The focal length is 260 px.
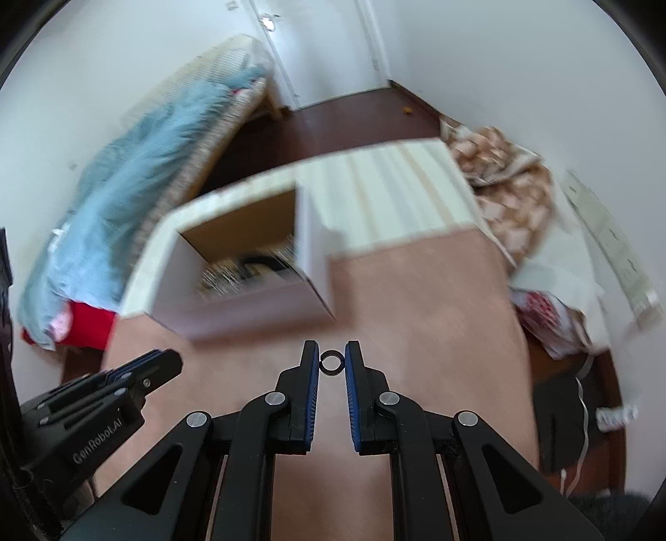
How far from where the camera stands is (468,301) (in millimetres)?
201

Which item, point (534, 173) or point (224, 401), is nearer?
point (224, 401)

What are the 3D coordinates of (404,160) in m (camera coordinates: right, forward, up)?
(0.108, 0.335, 0.179)

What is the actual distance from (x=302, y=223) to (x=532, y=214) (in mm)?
586

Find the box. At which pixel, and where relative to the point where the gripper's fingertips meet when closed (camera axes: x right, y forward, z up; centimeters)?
(250,308), offset (-6.9, 8.0, 1.5)

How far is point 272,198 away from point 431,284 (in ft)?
0.59

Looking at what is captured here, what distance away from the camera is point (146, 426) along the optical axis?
0.701 feet

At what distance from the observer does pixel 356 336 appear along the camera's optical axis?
215 mm

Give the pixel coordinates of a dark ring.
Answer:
(332, 361)

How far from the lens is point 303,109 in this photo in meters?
1.95

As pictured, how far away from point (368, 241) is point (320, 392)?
0.16 meters

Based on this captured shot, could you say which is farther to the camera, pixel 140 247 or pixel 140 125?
pixel 140 125

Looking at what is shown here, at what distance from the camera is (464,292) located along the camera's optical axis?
0.21 m

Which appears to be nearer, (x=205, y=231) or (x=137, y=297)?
(x=205, y=231)

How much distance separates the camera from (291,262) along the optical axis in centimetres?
27.8

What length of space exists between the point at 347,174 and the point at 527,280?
0.47m

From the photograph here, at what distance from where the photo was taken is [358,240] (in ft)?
0.89

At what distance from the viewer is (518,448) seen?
122 millimetres

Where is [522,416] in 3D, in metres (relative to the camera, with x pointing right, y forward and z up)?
(0.146, 0.135, -0.102)
